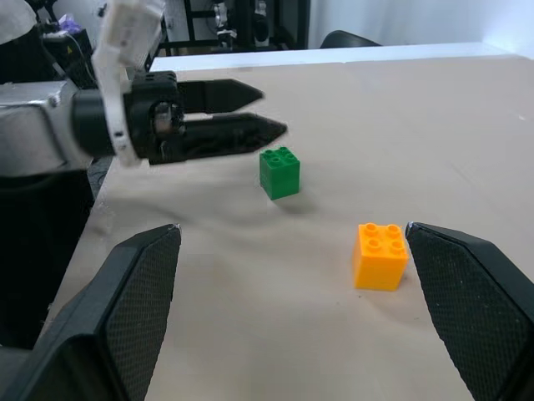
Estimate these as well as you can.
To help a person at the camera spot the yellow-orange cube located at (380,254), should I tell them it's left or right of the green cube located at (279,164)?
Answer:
Right
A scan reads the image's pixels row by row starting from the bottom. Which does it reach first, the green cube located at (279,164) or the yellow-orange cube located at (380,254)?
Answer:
The yellow-orange cube
